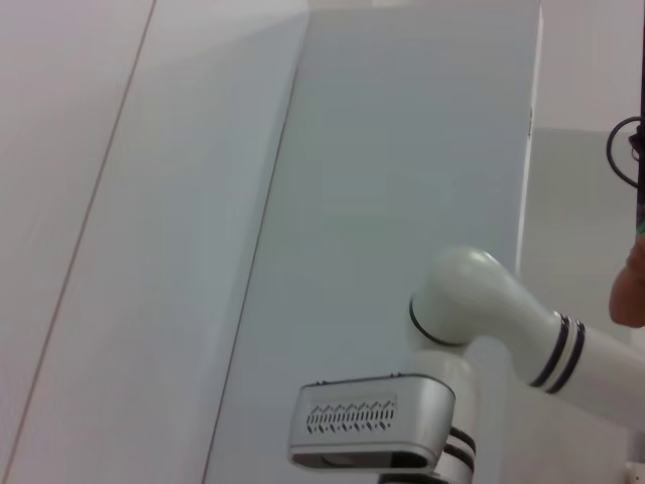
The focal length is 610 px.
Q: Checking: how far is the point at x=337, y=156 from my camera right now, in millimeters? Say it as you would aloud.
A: Nine hundred eighty-nine millimetres
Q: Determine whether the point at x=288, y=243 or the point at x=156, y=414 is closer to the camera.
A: The point at x=156, y=414
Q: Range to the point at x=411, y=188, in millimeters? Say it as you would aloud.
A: Nine hundred thirty-eight millimetres
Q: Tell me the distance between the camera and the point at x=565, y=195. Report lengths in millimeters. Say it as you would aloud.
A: Two thousand forty-seven millimetres
